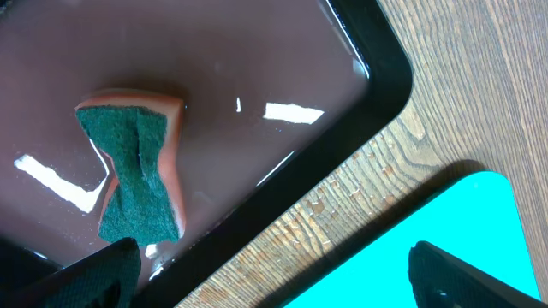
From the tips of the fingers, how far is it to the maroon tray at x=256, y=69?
123 mm from the fingertips.
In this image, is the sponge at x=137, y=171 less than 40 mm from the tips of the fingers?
no
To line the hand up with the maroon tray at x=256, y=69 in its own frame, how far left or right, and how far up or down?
Go 11 mm left and 43 mm up.
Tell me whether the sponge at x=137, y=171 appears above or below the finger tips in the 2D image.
In the 2D image, the sponge at x=137, y=171 is above the finger tips.
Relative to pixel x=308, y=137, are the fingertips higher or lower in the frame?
The fingertips are lower in the frame.
